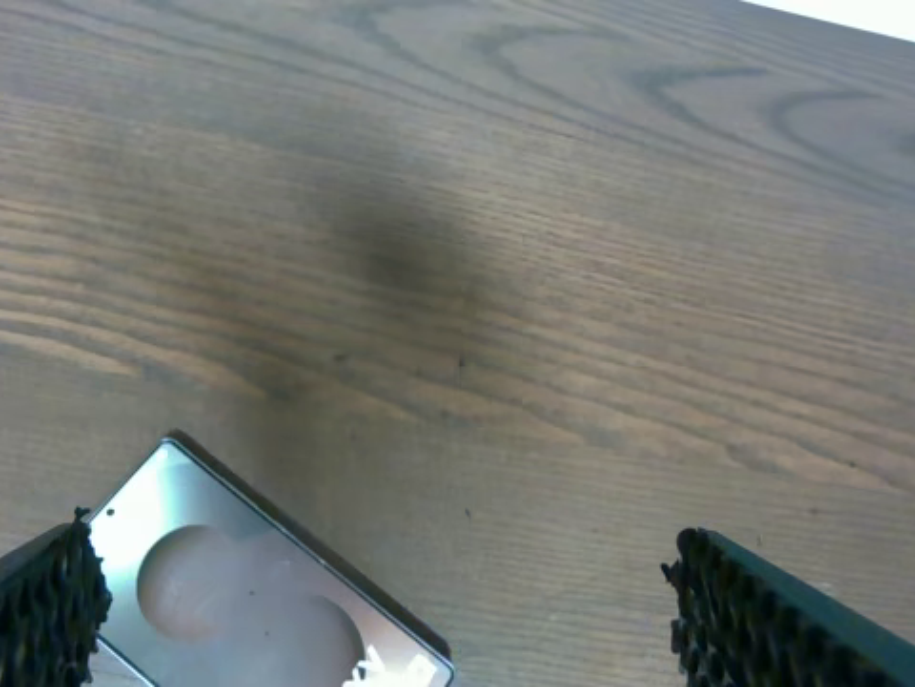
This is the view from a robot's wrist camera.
Determine, in the wrist camera frame, whether the TCP must shift up or down to point straight at the phone near 244,609.
[A] up
[B] down
Answer: [B] down
how far till the fingertips are even with the phone near 244,609
[A] 3.2 cm
[B] 11.1 cm
[C] 20.7 cm
[D] 6.0 cm
Answer: [B] 11.1 cm
side-to-side offset of the phone near 244,609 from fingertips
[A] 6.6 cm left
[B] 6.6 cm right
Answer: [A] 6.6 cm left
